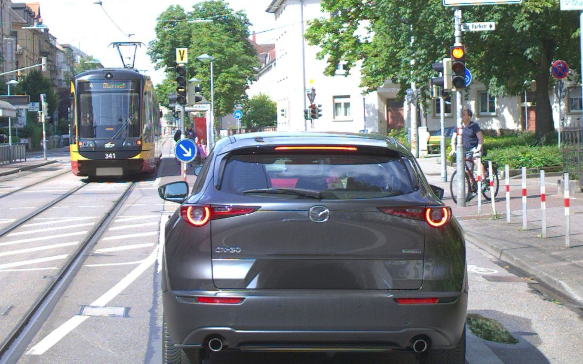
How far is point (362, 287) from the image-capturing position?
8221 mm

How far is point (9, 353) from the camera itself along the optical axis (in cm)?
1005

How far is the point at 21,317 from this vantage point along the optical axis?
12256 mm

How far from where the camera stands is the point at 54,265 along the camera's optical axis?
16764 mm

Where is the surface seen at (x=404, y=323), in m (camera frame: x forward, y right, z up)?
(8.05, 0.61, -0.77)

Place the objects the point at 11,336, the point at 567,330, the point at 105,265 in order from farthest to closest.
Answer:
1. the point at 105,265
2. the point at 567,330
3. the point at 11,336

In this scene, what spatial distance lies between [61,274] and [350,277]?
7869 millimetres

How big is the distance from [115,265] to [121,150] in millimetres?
28243

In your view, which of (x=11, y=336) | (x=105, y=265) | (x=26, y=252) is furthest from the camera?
(x=26, y=252)

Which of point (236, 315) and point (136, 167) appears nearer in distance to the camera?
point (236, 315)

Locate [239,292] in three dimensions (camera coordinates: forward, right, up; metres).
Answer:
(8.06, -0.28, -0.60)

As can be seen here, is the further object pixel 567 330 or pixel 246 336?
pixel 567 330

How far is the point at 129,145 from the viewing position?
44.1 meters

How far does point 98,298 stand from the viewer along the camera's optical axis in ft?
44.3

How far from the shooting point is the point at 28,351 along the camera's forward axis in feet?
34.0

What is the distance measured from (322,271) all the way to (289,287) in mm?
217

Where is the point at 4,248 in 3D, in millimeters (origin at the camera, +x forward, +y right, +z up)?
(19636, -3825, -878)

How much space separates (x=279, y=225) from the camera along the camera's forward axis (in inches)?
319

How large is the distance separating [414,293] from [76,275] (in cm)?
819

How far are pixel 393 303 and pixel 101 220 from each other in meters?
17.3

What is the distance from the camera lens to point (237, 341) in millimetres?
8157

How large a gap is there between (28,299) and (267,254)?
226 inches

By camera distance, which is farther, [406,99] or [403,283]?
[406,99]
